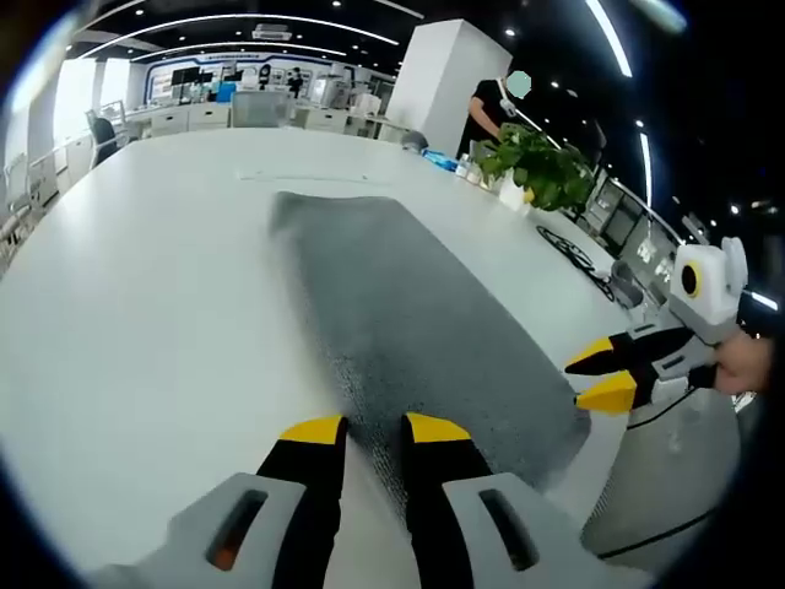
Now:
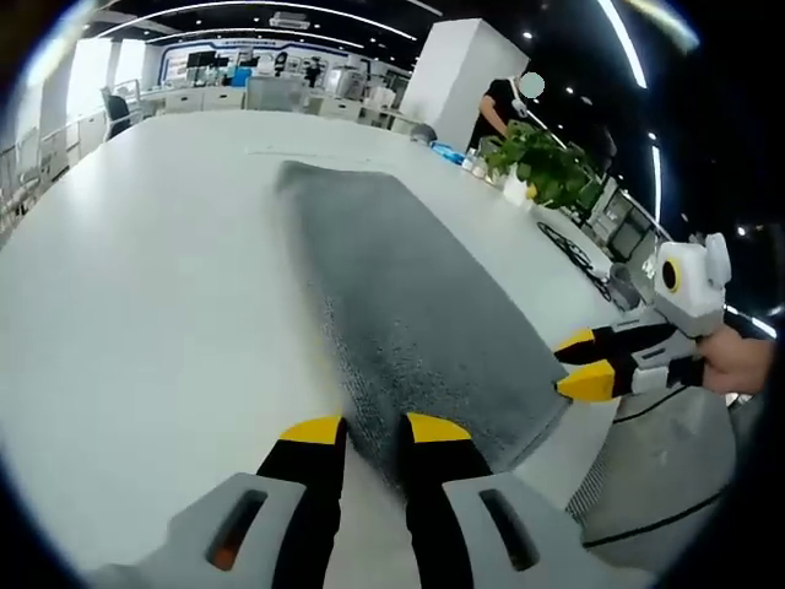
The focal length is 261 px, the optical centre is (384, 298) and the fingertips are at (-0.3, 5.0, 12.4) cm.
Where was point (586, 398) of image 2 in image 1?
[604, 410]
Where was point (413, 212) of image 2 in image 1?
[413, 236]
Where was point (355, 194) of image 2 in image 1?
[354, 224]
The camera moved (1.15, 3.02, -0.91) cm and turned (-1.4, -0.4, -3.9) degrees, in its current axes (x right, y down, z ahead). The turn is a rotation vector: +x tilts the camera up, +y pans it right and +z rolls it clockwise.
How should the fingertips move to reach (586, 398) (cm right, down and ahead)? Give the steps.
Same point in image 1: (604, 410)
Lens distortion: too large to triangulate
Depth by eye ≈ 14.2 cm
Right of the camera ≈ 15.4 cm
Down from the camera ≈ 7.6 cm
From the fingertips = (right, down, depth) − fingertips = (15.4, 7.6, 14.2) − (-0.3, 5.0, 12.4) = (15.7, 2.6, 1.8) cm
Would the fingertips close on that exact spot? no
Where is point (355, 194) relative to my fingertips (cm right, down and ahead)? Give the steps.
Same point in image 1: (354, 224)
Lens distortion: too large to triangulate
Depth by eye ≈ 28.5 cm
Right of the camera ≈ -3.4 cm
Down from the camera ≈ -12.1 cm
From the fingertips = (right, down, depth) − fingertips = (-3.4, -12.1, 28.5) − (-0.3, 5.0, 12.4) = (-3.1, -17.1, 16.1) cm
Would the fingertips close on that exact spot? no
